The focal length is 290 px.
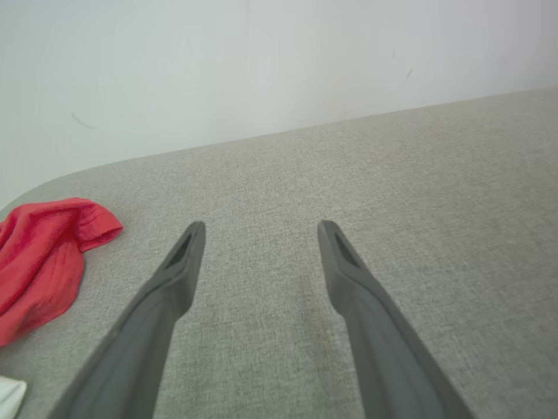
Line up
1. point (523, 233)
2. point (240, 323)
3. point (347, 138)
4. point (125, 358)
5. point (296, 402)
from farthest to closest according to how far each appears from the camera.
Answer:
point (347, 138) > point (523, 233) > point (240, 323) > point (296, 402) > point (125, 358)

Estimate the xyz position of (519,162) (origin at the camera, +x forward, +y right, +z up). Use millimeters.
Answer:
(214, 175, 35)

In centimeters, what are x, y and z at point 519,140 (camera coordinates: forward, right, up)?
(24.1, 19.8, 5.7)

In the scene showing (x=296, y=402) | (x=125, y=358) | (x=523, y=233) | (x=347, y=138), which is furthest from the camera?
(x=347, y=138)

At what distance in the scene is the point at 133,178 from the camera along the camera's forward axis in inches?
10.96

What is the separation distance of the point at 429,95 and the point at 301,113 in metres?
0.231

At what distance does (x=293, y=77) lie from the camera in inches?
17.92

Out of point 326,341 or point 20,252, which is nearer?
point 326,341

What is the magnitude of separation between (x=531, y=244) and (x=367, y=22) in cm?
40.7

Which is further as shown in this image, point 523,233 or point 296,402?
point 523,233

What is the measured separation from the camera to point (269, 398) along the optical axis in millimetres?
115

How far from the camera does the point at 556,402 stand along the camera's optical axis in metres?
0.105

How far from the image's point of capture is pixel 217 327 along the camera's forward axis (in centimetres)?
13.9

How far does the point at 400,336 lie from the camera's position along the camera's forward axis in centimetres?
6.3

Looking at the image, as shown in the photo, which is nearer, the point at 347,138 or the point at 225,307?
the point at 225,307

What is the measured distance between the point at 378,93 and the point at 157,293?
51.7 cm

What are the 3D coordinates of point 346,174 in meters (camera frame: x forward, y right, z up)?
(0.228, 0.052, 0.028)

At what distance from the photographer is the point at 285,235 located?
0.596 feet

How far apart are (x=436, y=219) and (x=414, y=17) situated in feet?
1.355

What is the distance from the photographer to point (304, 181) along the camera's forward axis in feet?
0.743

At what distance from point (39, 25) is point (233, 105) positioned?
0.974ft

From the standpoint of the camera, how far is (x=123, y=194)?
25.5 centimetres

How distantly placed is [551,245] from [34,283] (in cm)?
28.6
